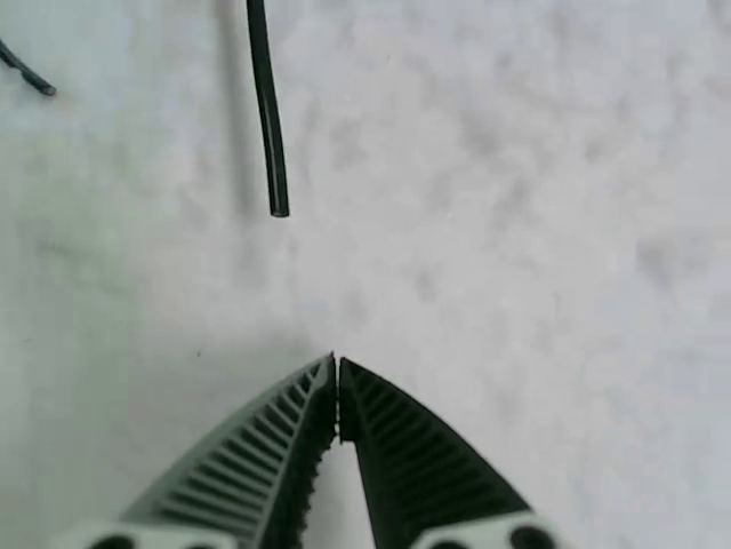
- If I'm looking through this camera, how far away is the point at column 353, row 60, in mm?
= 145
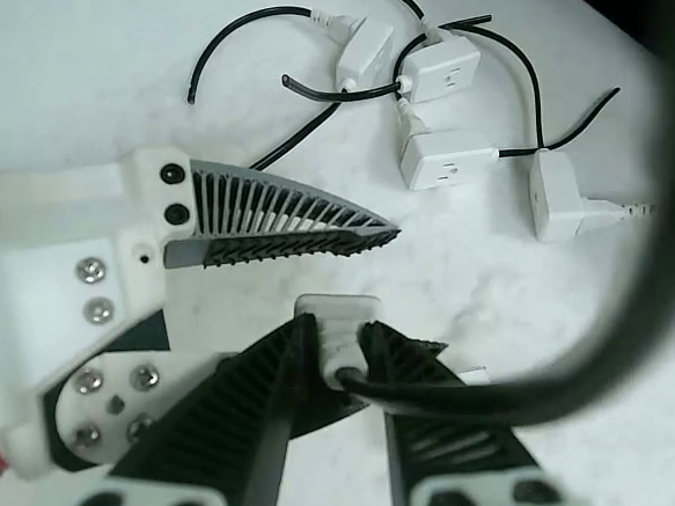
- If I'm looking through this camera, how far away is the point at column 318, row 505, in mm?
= 241
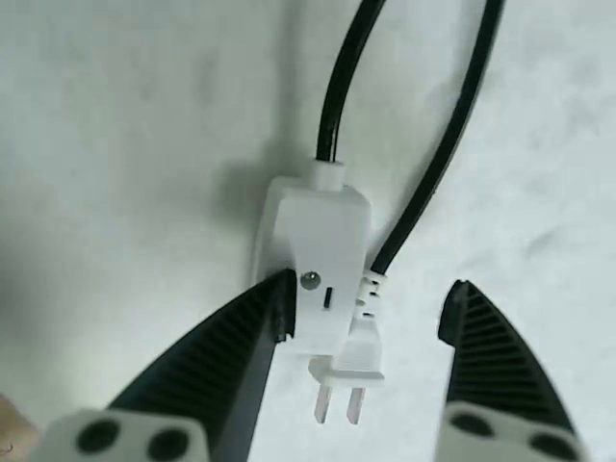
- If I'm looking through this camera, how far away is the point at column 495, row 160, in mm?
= 141
